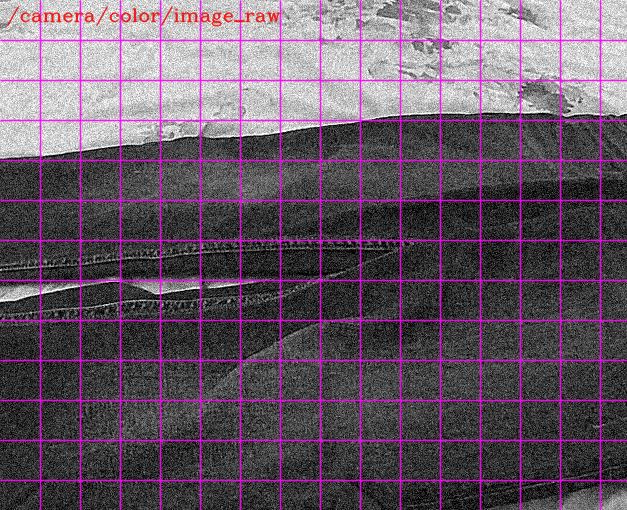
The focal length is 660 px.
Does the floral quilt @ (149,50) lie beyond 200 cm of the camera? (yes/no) no
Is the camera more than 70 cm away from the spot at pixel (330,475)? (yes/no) no
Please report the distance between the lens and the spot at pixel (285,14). 86.2 cm
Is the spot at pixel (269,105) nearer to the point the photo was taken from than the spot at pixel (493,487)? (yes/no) no
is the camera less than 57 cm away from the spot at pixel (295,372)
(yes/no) yes
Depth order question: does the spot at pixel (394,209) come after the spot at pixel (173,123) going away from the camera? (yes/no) no
